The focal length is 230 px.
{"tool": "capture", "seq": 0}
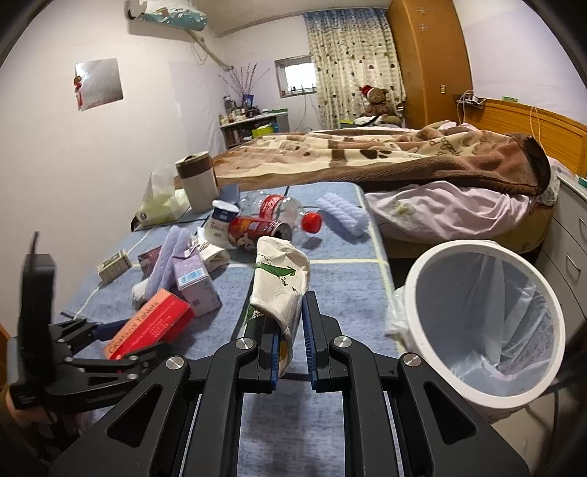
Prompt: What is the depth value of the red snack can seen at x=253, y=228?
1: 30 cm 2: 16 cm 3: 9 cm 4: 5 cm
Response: 1

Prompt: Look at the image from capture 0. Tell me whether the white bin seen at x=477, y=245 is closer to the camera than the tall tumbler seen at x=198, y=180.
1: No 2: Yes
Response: 2

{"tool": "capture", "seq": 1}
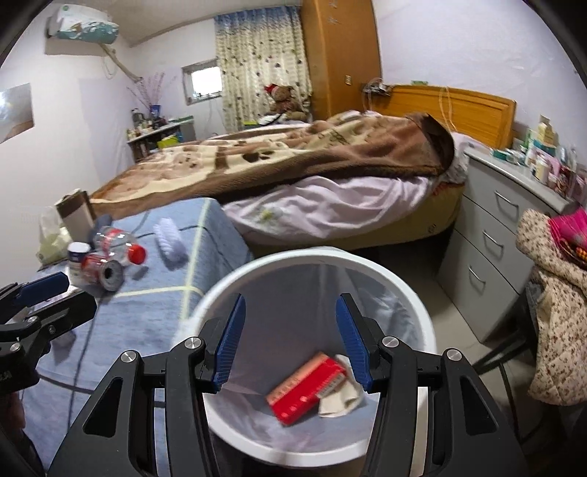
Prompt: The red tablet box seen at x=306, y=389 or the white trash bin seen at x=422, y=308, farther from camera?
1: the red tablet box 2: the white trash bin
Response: 1

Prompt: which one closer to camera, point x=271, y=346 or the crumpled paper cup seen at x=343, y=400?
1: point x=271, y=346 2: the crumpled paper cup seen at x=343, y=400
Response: 2

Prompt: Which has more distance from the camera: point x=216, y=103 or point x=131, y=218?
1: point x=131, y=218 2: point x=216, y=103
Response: 2

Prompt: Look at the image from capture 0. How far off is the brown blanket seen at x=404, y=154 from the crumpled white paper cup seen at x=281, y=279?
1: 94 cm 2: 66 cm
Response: 1

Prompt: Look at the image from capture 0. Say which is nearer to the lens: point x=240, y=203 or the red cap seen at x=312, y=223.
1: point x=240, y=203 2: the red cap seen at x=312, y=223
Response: 2

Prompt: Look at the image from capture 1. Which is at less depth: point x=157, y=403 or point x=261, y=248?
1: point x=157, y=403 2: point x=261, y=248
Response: 1

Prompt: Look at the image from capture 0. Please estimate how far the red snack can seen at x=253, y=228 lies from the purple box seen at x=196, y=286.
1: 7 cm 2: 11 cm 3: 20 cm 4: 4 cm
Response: 2

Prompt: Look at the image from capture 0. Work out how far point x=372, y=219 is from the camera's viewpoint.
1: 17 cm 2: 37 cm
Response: 2

